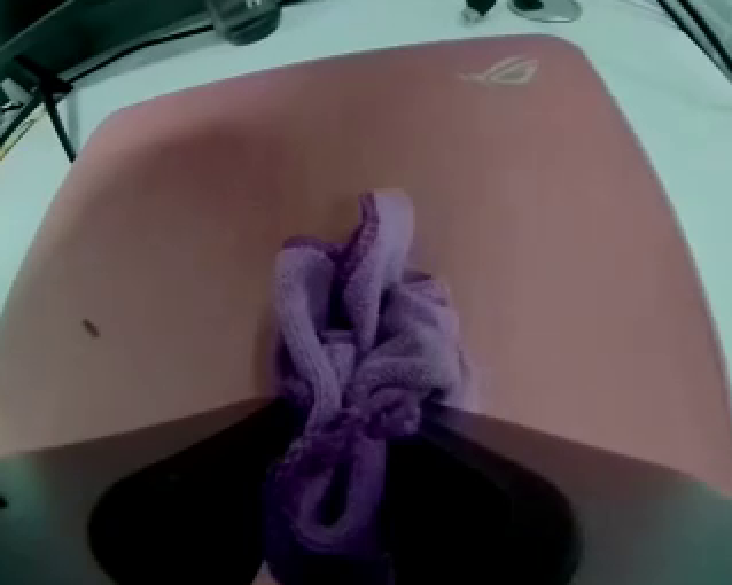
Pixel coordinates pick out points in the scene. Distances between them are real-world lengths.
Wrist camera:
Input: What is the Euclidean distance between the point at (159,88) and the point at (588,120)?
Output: 37.7 cm
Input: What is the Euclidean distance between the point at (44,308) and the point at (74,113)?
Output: 28.9 cm
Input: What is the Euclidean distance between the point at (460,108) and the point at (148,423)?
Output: 24.6 cm
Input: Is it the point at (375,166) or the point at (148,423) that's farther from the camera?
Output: the point at (375,166)
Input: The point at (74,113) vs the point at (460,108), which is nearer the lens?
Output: the point at (460,108)
